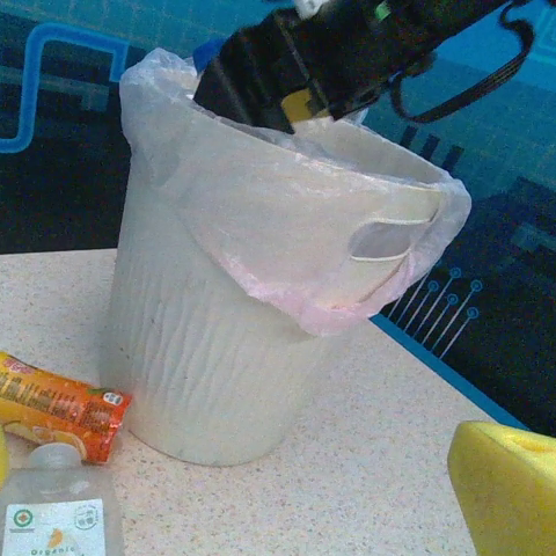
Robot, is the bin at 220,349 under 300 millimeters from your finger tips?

yes

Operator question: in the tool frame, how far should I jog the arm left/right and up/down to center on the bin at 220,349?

left 5 millimeters / down 128 millimeters

